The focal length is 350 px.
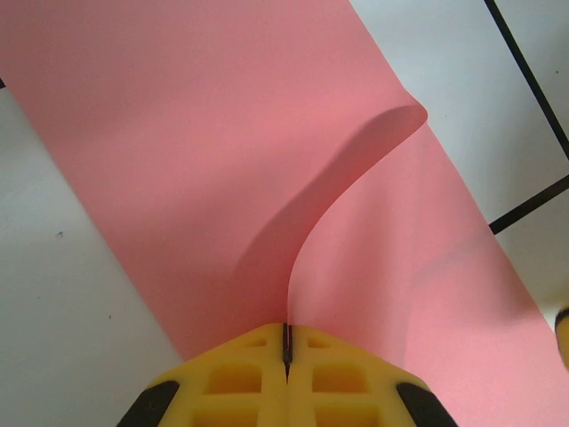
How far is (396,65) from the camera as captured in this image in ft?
0.368

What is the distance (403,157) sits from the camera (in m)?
0.109

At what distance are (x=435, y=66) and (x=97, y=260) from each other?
0.386 feet

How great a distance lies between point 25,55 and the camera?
9.1 centimetres

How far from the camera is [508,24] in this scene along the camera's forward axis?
0.122 meters

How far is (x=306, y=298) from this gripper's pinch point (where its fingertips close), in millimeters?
13

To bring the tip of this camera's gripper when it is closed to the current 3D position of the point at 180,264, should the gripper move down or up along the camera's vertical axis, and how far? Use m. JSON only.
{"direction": "up", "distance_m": 0.021}

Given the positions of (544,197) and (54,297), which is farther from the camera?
(544,197)

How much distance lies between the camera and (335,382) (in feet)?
0.237

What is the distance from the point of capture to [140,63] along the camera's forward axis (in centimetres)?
9.7

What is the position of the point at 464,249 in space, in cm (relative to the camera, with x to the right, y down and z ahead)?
(5.7, 1.1, 11.0)

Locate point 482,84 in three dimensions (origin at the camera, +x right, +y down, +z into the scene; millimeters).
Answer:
(67, -44, 118)

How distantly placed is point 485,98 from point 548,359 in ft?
0.287

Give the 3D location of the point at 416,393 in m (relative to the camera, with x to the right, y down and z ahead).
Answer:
(0.023, 0.031, 0.060)

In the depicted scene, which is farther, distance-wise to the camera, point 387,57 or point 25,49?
point 387,57

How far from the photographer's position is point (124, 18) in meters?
0.097

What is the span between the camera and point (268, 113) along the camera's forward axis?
0.102 meters

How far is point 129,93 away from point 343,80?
63mm

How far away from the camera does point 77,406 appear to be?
85 mm

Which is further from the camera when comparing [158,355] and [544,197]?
[544,197]

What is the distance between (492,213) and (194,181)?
94 millimetres

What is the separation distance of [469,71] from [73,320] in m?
0.141

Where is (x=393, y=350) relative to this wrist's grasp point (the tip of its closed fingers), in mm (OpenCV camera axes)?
(31, 5, 7)

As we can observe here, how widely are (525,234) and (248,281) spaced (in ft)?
0.303

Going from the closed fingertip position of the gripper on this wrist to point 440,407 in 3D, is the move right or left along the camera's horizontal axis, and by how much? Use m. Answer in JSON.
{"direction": "right", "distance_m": 0.024}
